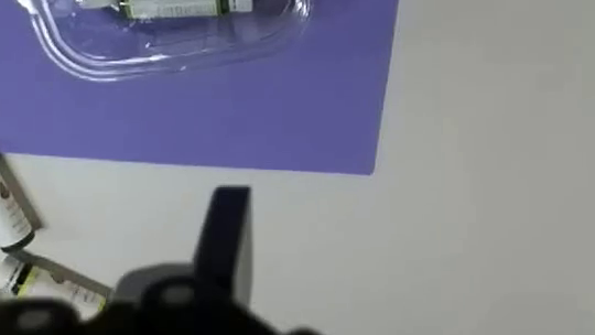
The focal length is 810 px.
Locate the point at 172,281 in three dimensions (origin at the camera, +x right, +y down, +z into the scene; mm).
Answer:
(-18, 16, 118)

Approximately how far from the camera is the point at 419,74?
1.725 ft

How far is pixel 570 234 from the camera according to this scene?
23.10 inches

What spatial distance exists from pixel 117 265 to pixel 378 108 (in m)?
0.218

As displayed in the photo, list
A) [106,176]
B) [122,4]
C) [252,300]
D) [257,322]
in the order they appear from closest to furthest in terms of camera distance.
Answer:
[257,322]
[122,4]
[106,176]
[252,300]

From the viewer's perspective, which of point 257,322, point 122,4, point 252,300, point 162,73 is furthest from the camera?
point 252,300

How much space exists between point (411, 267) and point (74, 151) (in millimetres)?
252

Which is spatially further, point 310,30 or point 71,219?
point 71,219

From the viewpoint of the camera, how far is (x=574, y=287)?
60.9 centimetres

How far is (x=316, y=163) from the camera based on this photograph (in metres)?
0.552

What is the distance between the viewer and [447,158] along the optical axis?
1.820 feet

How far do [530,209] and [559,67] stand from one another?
108 mm

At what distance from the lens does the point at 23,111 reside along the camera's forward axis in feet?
1.731

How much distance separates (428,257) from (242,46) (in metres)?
0.211

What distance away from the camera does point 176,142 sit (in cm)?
54.1

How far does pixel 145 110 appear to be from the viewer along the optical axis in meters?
0.530

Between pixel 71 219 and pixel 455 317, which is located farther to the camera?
pixel 455 317

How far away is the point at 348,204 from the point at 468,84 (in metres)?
0.118

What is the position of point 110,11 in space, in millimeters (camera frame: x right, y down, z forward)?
(-114, -96, 495)

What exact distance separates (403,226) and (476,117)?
9.6 cm

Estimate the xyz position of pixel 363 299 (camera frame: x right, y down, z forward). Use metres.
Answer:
(0.049, 0.098, 0.607)

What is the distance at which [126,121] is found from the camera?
0.533 meters

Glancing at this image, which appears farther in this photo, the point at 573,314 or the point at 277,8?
the point at 573,314
